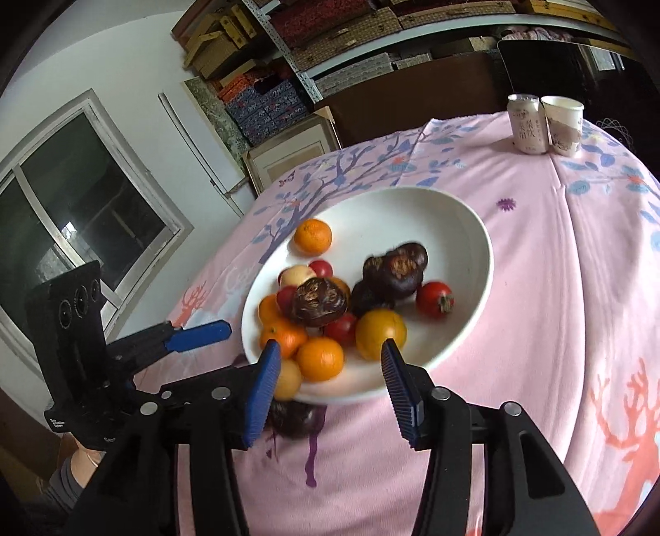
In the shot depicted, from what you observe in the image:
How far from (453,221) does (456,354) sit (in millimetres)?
128

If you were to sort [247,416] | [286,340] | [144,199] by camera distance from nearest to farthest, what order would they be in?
[247,416] < [286,340] < [144,199]

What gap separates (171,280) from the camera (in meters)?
1.137

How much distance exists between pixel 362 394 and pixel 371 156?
0.497m

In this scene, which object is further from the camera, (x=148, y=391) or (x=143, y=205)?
(x=143, y=205)

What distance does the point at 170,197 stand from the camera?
1.136 meters

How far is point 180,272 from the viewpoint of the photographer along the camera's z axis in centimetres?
118.6

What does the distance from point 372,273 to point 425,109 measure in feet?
3.537

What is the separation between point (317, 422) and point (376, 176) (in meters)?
0.398

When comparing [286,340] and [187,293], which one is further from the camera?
[187,293]

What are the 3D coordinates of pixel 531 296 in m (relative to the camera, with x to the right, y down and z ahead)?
(0.160, 0.012, 0.158)

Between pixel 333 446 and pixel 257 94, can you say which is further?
pixel 257 94

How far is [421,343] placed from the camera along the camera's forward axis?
0.177 metres

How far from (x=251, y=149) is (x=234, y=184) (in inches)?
10.08

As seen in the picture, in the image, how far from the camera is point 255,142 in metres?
1.441

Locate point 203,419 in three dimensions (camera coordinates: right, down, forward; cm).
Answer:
(-3.8, 4.1, 6.1)

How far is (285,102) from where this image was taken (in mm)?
1170

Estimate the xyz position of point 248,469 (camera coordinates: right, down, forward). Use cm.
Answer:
(-7.4, 16.7, 17.1)

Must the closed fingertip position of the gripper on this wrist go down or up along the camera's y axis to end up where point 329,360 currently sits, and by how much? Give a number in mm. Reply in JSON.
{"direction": "down", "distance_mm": 21}

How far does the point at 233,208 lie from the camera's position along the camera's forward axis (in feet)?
4.815

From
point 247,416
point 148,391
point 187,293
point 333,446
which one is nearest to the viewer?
point 247,416

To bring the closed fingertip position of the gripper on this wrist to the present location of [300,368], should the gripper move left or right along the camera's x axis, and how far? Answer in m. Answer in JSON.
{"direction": "left", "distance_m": 0.025}

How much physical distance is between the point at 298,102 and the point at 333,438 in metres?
1.491

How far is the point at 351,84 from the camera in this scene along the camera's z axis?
3.137 ft

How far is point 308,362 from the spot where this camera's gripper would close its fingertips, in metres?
0.058

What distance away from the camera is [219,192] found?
1.377 m

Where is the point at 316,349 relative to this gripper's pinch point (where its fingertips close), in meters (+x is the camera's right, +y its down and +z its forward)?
(-0.012, 0.013, 0.053)
